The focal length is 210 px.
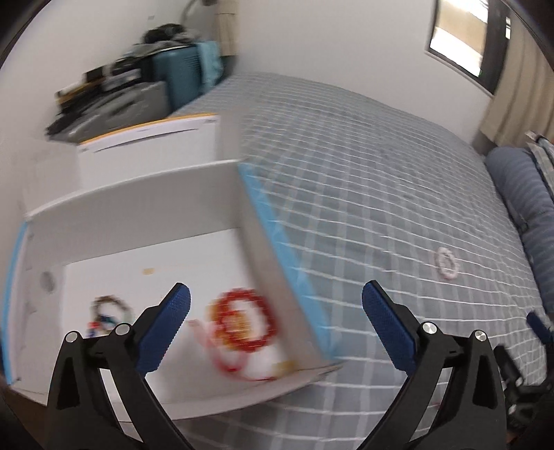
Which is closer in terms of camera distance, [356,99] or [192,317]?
[192,317]

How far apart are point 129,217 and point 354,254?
32.7cm

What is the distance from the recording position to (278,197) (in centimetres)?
38.7

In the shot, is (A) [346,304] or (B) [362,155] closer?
(A) [346,304]

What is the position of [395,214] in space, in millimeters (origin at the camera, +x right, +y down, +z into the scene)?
(253, -28, 399)

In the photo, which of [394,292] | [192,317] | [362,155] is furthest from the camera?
[362,155]

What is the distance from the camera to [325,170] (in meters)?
0.47

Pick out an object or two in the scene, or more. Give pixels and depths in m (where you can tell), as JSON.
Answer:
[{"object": "white cardboard box", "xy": [145, 208], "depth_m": 0.230}, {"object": "red bead bracelet", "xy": [246, 325]}, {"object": "small yellow bead", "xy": [148, 271], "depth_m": 0.252}]

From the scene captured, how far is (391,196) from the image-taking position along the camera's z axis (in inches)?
17.44

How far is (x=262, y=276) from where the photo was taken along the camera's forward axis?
9.59 inches

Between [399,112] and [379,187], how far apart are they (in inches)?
27.50

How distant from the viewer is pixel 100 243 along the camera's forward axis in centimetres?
23.2

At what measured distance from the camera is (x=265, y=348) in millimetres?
214

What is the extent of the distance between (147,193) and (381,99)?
112.6 centimetres

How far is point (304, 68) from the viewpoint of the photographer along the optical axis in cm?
85.2

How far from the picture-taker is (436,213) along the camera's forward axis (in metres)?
0.43

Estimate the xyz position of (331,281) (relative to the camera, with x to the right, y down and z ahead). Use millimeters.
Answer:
(78, 75, 281)

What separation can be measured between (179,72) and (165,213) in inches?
28.48
